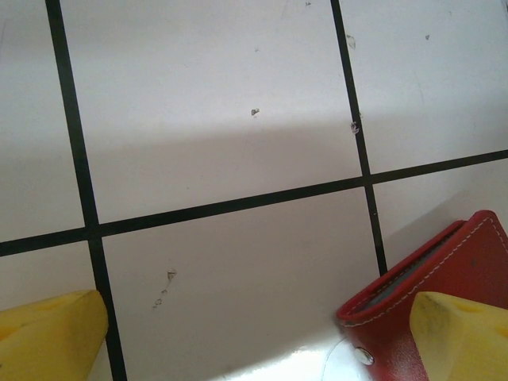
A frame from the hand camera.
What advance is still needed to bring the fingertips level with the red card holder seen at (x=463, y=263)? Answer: Approximately 2.5 cm.
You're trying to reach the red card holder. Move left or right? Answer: Right.
